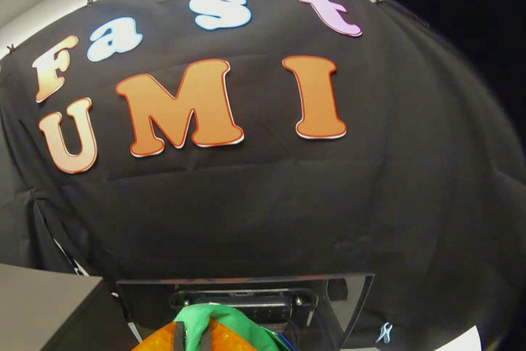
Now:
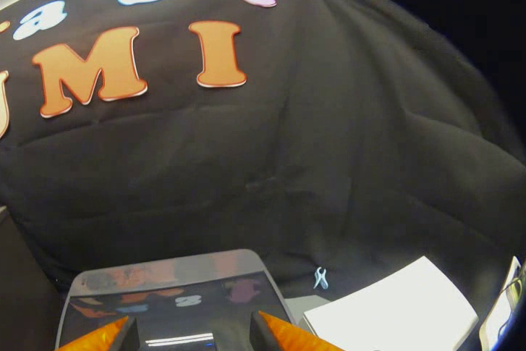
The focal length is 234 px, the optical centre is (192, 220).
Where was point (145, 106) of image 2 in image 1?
[241, 155]
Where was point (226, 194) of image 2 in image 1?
[316, 251]
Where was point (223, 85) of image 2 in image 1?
[323, 136]
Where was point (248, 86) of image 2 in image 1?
[347, 138]
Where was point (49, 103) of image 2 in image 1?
[140, 142]
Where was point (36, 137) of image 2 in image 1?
[127, 174]
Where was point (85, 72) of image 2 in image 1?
[176, 112]
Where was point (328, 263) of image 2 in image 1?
[396, 319]
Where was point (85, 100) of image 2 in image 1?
[177, 144]
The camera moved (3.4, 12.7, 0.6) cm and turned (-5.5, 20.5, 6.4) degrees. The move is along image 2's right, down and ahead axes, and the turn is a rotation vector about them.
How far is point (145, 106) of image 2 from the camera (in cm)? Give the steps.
Match in image 1: (241, 155)
Lens distortion: too large to triangulate
Estimated depth ≈ 65.5 cm
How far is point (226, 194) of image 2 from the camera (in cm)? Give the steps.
Match in image 1: (316, 251)
Lens distortion: too large to triangulate
Estimated depth ≈ 85.4 cm
